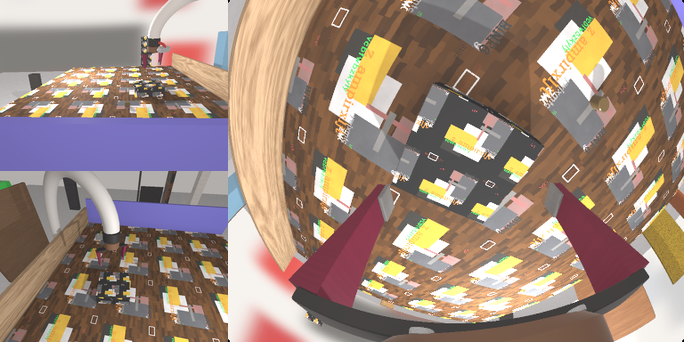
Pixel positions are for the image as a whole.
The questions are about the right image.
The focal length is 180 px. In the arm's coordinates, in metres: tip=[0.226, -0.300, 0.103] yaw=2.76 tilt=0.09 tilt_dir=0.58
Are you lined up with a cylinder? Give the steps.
Cylinder: at (599, 102)
Going straight down, the gripper lands at: (469, 137)
Error right in the picture ~ 0.205 m
Error up in the picture ~ 0.059 m
Picture right, in the arm's axes = (cos(yaw), sin(yaw)) = (cos(2.76), sin(2.76)) = (-0.928, 0.372)
Picture up, in the arm's axes = (-sin(yaw), cos(yaw)) = (-0.372, -0.928)
Move = error right * picture right + error up * picture up = 0.205 * (-0.928, 0.372) + 0.059 * (-0.372, -0.928) = (-0.212, 0.022) m
New position = tip + move = (0.226, -0.300) + (-0.212, 0.022) = (0.014, -0.278) m
Length of the move = sqrt((-0.212)**2 + 0.022**2) = 0.213 m
Lined up (within 0.02 m)? 0.213 >= 0.02, so no
